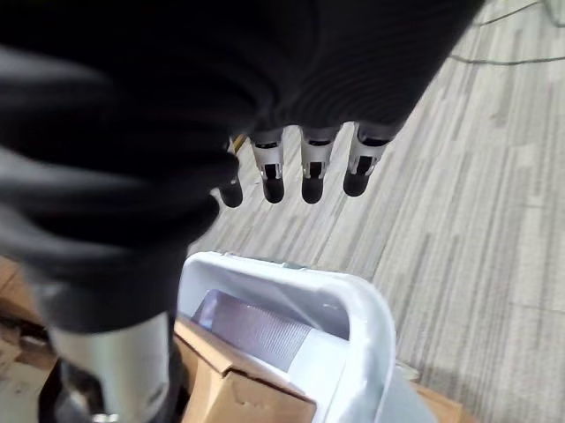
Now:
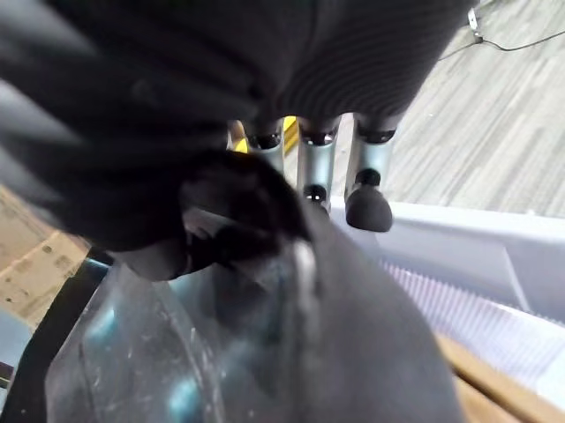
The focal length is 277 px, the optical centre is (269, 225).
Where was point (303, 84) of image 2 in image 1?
on the gripper
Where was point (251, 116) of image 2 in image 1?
on the gripper
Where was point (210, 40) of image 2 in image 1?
on the gripper
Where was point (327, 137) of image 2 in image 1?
on the gripper
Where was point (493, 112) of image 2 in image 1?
hidden
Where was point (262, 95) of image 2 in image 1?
on the gripper
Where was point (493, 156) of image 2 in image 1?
hidden
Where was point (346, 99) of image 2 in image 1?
on the gripper
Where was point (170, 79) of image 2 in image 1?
on the gripper
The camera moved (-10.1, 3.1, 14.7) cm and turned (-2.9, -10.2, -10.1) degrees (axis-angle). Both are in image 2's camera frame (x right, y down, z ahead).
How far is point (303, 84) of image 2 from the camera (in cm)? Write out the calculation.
In image 1: it moves with the camera, so can't triangulate
Depth ≈ 7.0 cm
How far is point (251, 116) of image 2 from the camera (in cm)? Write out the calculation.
In image 1: it moves with the camera, so can't triangulate
Depth ≈ 7.1 cm
